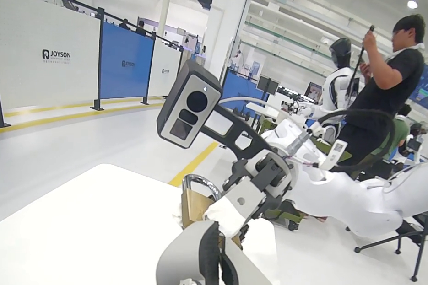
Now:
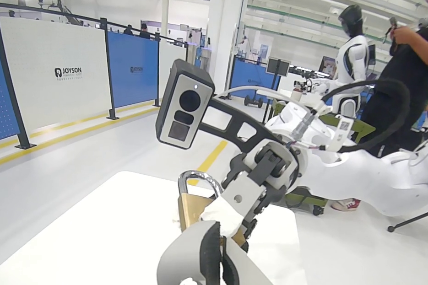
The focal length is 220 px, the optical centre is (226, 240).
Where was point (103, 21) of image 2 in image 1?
[100, 11]
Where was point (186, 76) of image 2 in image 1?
[198, 77]
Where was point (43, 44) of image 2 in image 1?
[34, 23]
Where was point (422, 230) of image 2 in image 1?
[385, 254]
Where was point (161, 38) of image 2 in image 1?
[157, 37]
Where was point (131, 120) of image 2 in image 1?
[116, 114]
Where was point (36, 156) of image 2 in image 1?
[9, 136]
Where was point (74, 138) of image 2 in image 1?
[53, 123]
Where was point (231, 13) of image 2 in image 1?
[229, 26]
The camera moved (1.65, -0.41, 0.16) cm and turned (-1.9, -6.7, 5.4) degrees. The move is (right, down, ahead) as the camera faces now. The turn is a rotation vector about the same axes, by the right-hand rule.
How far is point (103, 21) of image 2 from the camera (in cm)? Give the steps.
Same point in image 1: (100, 11)
Lens distortion: too large to triangulate
Depth by eye ≈ 235.9 cm
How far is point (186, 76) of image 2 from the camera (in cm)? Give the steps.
Same point in image 1: (198, 77)
Lens distortion: too large to triangulate
Depth by eye ≈ 16.8 cm
